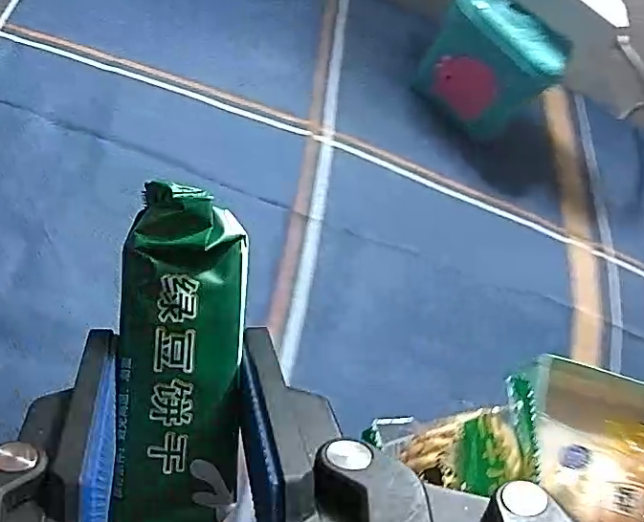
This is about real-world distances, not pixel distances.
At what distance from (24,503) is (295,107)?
0.295m

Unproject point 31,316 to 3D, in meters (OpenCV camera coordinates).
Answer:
(-0.123, 0.026, 0.229)

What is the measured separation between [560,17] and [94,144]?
289 millimetres

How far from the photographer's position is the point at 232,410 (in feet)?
0.359

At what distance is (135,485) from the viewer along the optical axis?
10.4cm

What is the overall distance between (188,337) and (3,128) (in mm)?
212

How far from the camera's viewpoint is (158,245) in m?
0.111

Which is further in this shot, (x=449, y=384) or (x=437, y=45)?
(x=437, y=45)

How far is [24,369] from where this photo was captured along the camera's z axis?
0.220m

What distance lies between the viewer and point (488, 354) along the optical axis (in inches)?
12.80

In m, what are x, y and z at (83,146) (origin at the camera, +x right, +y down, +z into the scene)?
(-0.117, -0.056, 0.270)

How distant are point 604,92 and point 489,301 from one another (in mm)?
279

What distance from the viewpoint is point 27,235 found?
0.241 metres

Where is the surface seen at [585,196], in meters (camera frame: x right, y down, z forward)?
(0.208, -0.043, 0.426)

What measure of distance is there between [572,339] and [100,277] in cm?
28.7

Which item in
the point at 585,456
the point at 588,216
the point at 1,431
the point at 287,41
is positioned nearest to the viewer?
the point at 1,431

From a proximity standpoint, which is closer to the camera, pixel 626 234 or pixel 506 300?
pixel 506 300

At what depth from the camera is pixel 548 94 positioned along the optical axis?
1.531 ft

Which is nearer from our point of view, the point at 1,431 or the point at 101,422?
the point at 101,422

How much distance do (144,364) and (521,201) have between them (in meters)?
0.334

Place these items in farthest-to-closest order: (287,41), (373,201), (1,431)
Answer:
(287,41)
(373,201)
(1,431)

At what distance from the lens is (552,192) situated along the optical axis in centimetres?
40.9

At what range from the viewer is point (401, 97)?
37.9 cm
